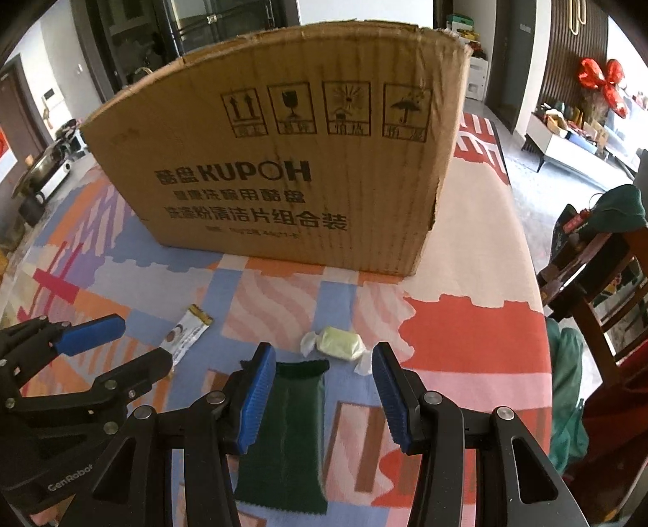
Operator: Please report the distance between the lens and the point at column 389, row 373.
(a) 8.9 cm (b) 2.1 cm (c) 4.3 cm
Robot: (a)
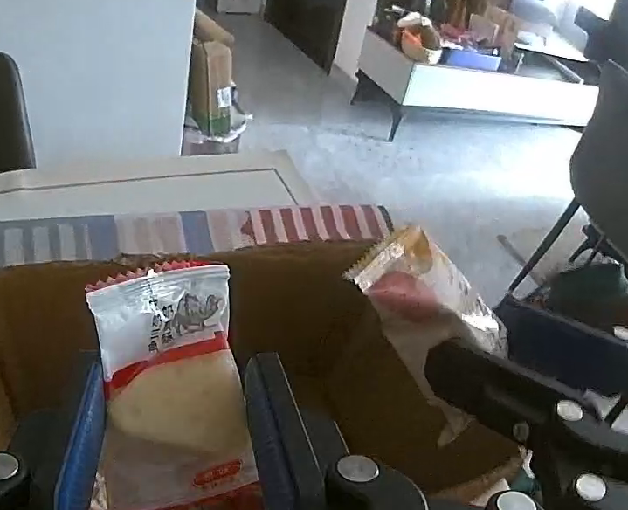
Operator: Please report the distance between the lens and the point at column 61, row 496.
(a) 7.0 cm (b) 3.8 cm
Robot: (a)
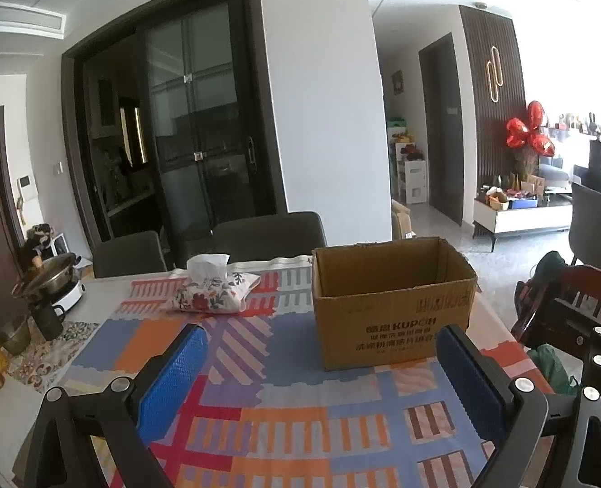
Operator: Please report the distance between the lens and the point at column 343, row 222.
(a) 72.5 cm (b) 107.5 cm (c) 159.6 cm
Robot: (c)
